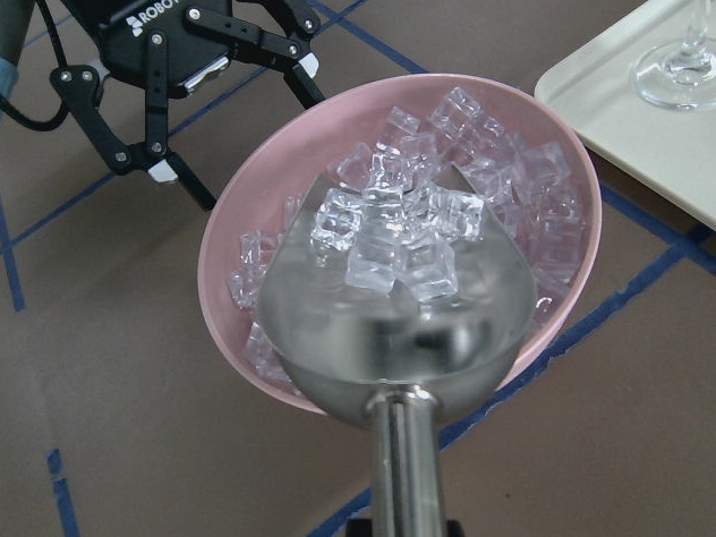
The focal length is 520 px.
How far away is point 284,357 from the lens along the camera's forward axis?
166 mm

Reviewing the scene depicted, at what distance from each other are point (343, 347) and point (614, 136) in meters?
0.287

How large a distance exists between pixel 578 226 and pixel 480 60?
0.249 metres

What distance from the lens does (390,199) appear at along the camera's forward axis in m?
0.227

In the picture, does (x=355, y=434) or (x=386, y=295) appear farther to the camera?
(x=355, y=434)

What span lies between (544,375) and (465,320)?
0.147 m

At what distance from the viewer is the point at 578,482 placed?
0.843ft

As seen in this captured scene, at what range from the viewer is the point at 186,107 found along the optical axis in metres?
0.539

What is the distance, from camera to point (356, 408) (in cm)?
15.5

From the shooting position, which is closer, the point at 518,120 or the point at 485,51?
the point at 518,120

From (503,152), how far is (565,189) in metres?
0.042

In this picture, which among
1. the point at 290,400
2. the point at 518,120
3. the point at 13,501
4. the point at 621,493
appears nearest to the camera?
the point at 290,400

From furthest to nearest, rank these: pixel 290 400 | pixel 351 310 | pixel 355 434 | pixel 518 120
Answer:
1. pixel 355 434
2. pixel 518 120
3. pixel 290 400
4. pixel 351 310

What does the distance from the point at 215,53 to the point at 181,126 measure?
0.224 meters

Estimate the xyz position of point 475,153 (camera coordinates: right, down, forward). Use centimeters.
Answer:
(6.5, -6.4, 29.2)

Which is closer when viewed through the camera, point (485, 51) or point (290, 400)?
point (290, 400)

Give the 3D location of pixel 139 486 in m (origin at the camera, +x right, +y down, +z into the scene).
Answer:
(-0.137, 0.137, 0.329)

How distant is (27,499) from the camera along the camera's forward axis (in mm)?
350

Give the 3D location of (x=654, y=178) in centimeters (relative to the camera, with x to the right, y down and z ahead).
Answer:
(17.9, -5.4, 31.6)

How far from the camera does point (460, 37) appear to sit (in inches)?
18.23

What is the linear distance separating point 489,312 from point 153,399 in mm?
276

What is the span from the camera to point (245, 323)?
0.920ft

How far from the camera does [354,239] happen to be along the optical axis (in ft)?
0.679
